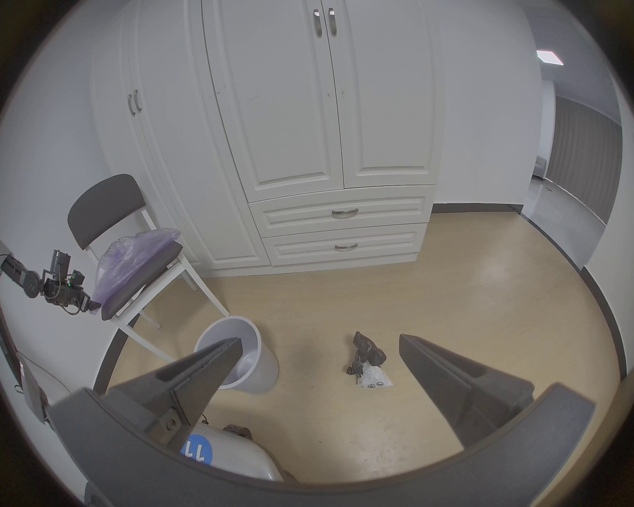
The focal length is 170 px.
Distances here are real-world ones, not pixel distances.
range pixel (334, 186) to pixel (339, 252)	331 mm
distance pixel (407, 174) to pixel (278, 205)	530 mm
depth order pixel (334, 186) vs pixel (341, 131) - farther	pixel (334, 186)
